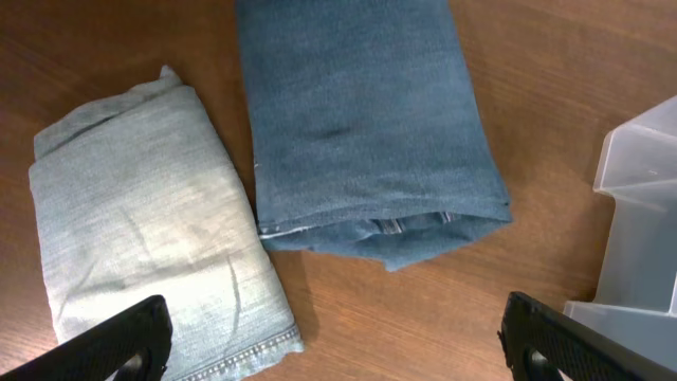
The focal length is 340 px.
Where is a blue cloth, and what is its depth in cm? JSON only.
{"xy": [382, 188], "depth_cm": 25.1}
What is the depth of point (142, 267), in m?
0.261
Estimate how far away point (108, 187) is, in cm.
26.5
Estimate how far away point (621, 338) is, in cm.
23.6
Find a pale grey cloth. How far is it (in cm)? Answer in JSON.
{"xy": [146, 228], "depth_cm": 26.5}
